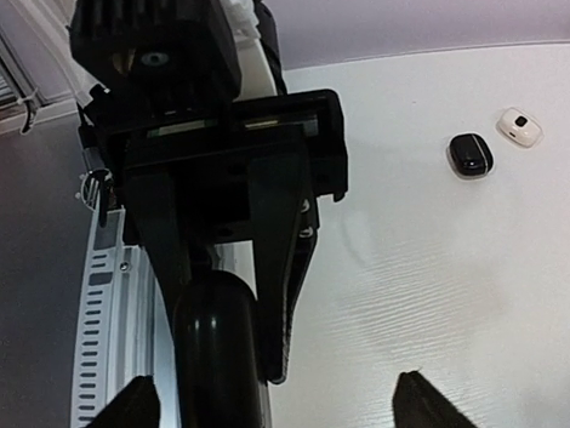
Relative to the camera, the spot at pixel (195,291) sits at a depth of 118 millimetres.
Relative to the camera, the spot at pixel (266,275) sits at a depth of 134 millimetres.
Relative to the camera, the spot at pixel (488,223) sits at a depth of 394 millimetres.
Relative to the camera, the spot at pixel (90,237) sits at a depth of 442 millimetres.
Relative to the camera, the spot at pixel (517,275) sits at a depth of 358 millimetres.
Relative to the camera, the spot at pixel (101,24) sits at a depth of 78 millimetres.
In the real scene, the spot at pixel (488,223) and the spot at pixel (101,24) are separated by 406 millimetres, point to point.
